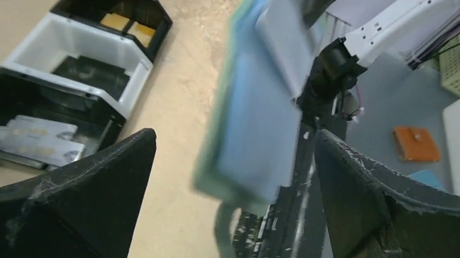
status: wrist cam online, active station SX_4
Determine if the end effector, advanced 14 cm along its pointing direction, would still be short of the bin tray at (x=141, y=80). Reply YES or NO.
YES
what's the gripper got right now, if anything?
looks like a blurry light-blue object
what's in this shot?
A tilted view past dark gripper fingers of a blurry light-blue object, with black and white bins on a tan surface at left and a white and black robot arm and an orange-brown item at right.
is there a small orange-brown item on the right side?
Yes, a small orange-brown item is on the grey surface at the right.
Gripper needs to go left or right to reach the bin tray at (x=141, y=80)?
The answer is left.
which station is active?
The active station is SX_4.
